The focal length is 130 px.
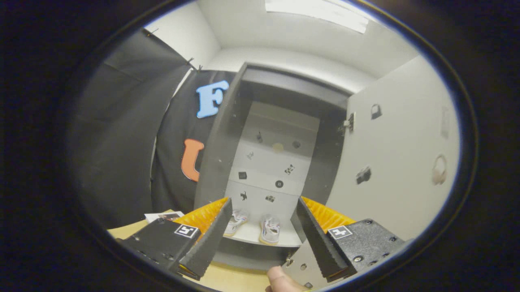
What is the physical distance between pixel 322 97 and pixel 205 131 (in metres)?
0.748

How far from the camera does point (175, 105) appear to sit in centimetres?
82.0

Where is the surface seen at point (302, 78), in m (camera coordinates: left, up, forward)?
(-0.120, 0.263, 0.346)

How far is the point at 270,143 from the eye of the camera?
0.598 meters

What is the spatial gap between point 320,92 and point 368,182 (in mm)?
318

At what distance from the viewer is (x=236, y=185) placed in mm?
574

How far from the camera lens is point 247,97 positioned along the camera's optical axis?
19.43 inches

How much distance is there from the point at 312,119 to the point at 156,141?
3.547 feet

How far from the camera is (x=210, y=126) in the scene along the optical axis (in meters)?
0.833

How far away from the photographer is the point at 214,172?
1.211 feet

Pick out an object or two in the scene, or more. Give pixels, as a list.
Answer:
- cabinet [243,121]

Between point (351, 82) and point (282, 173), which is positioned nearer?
point (282, 173)

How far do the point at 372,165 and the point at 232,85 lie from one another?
1.363 feet

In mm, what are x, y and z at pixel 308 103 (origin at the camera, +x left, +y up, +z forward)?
(-157, 196, 430)

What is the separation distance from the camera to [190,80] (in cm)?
86.2

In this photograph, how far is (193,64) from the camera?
0.831 meters

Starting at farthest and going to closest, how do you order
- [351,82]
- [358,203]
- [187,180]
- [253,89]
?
[351,82] → [187,180] → [253,89] → [358,203]

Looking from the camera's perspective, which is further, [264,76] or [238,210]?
[238,210]
